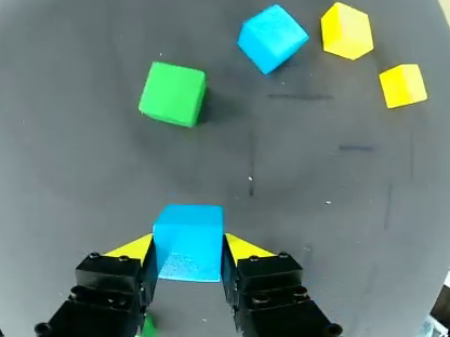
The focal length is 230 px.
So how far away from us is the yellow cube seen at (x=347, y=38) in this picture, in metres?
0.114

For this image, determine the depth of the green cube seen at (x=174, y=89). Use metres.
0.117

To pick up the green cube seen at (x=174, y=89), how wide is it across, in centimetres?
3.1

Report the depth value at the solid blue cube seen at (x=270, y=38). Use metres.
0.115

